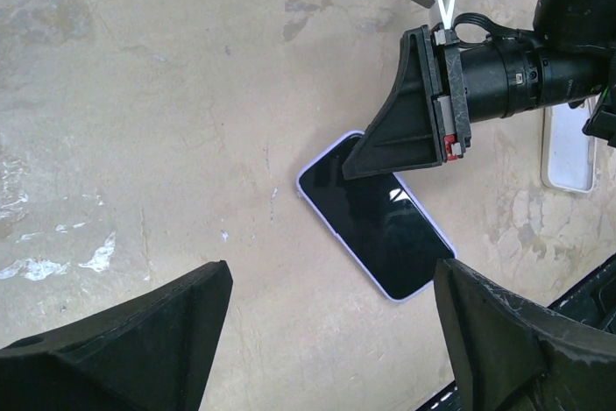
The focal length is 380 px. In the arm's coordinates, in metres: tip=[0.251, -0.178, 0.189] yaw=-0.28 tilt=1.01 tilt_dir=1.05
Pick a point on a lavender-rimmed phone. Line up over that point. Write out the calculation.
Lavender-rimmed phone: at (374, 222)
Going straight down, the gripper lands at: (267, 260)
Error right in the image ≈ 0.092 m
Error up in the image ≈ 0.034 m
Image right, in the arm's axes = (cos(yaw), sin(yaw)) = (cos(-0.28), sin(-0.28)) = (0.961, -0.276)
Image up, in the arm's axes = (-sin(yaw), cos(yaw)) = (0.276, 0.961)
Move = error right × image right + error up × image up = 0.092 × (0.961, -0.276) + 0.034 × (0.276, 0.961) = (0.098, 0.007) m
Goal = tip + move = (0.251, -0.178) + (0.098, 0.007) = (0.349, -0.171) m
Distance to move = √(0.098² + 0.007²) = 0.098 m
Lined up before the move (within 0.02 m)? 0.098 ≥ 0.02, so no
